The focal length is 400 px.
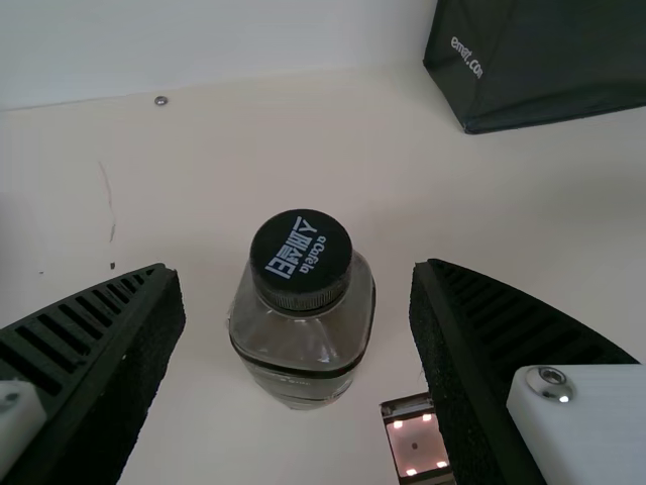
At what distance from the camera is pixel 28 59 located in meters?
0.39

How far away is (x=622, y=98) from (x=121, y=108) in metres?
0.55

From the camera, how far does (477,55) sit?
383mm

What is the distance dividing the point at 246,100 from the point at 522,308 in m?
0.41

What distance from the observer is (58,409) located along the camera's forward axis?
0.221 feet

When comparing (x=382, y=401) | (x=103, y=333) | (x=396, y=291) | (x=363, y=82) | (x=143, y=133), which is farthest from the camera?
(x=363, y=82)

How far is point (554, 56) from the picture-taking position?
0.36 metres

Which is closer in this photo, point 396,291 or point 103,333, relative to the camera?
point 103,333

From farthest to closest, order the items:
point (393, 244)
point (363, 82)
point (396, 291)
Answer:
point (363, 82) → point (393, 244) → point (396, 291)

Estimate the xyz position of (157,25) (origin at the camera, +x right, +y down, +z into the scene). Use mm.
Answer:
(-164, -210, 388)

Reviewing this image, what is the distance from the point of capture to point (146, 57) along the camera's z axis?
411mm

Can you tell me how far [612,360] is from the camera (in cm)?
7.6

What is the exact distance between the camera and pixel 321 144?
1.333 feet

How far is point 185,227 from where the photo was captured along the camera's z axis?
34.9 cm

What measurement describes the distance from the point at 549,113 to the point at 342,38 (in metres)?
0.24

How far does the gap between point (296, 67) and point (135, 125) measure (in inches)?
7.52

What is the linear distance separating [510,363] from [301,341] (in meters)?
0.09

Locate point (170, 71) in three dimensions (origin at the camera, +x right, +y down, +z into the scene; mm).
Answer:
(-168, -181, 429)

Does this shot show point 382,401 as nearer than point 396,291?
Yes

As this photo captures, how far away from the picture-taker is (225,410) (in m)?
0.27

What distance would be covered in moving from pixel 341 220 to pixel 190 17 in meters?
0.25

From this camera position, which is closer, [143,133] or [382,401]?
[382,401]

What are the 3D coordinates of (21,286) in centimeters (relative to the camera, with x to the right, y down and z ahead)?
(-24.4, 4.0, 31.5)
